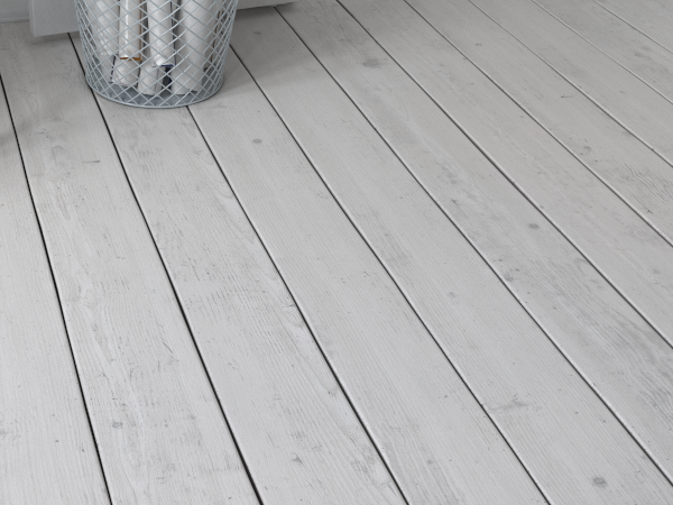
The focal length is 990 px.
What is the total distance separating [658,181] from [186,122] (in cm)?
91

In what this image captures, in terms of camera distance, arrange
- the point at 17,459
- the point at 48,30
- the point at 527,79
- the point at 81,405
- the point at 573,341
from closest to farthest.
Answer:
the point at 17,459 < the point at 81,405 < the point at 573,341 < the point at 48,30 < the point at 527,79

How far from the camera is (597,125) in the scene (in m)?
2.12

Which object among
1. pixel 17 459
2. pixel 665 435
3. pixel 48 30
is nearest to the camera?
pixel 17 459

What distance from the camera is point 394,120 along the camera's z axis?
2034 millimetres

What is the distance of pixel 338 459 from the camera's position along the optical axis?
4.19 ft

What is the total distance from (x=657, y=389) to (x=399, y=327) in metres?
0.37

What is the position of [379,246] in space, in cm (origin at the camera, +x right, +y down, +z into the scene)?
(7, -1, 167)

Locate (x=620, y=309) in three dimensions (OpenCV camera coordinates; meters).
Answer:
(0.44, 0.09, 1.61)

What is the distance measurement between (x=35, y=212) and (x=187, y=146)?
1.10 feet

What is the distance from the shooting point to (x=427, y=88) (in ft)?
7.12

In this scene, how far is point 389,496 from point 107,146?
2.99 ft

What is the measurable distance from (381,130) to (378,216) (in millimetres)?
308

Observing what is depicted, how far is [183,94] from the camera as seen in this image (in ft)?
6.61

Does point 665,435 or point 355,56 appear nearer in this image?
point 665,435

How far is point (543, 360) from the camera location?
1486 millimetres

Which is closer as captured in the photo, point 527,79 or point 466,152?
point 466,152

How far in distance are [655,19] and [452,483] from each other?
1765 millimetres

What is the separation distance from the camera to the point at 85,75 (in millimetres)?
2033

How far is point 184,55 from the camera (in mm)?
1958

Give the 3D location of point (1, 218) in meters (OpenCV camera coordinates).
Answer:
(-0.55, -0.06, 1.60)

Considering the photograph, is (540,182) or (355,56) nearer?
(540,182)

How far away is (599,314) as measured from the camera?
5.22ft
